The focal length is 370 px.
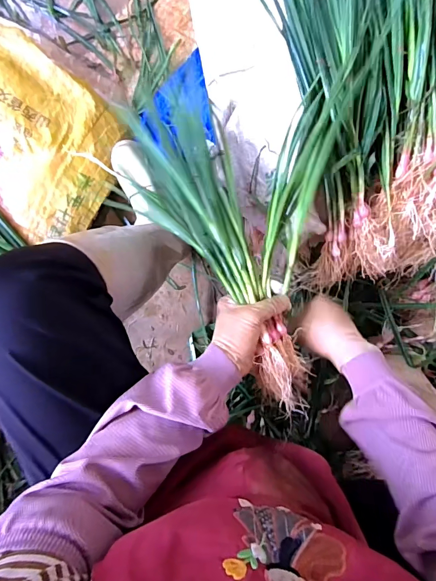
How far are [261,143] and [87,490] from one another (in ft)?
1.65

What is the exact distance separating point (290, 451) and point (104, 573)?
0.30m

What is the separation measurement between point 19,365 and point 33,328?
0.111 ft

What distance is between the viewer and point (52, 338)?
34.0 centimetres

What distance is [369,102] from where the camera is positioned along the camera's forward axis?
0.52 metres

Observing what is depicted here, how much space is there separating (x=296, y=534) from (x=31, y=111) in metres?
0.75

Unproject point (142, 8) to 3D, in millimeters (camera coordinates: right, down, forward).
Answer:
(-156, -587, 773)

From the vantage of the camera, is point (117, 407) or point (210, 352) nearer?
point (117, 407)

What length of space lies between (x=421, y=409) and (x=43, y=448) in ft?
1.23

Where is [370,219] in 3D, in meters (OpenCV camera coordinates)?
(0.218, -0.102, 0.531)

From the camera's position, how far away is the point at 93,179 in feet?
2.24

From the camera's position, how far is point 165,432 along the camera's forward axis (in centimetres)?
37.2

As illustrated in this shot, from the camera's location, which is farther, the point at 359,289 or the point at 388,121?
the point at 359,289

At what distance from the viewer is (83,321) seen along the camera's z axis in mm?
368

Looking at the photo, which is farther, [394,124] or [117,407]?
[394,124]

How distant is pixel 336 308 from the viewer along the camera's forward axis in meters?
0.48

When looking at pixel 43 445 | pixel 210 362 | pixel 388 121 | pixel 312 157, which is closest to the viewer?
pixel 43 445

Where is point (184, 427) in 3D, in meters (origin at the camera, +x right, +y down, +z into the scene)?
(-0.034, 0.143, 0.387)

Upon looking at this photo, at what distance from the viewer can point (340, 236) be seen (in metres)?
0.56

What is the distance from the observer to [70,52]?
72.5cm

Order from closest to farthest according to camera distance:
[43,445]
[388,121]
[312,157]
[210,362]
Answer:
[43,445]
[210,362]
[312,157]
[388,121]

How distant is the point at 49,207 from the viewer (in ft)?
2.24

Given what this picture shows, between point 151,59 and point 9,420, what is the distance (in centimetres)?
73.9
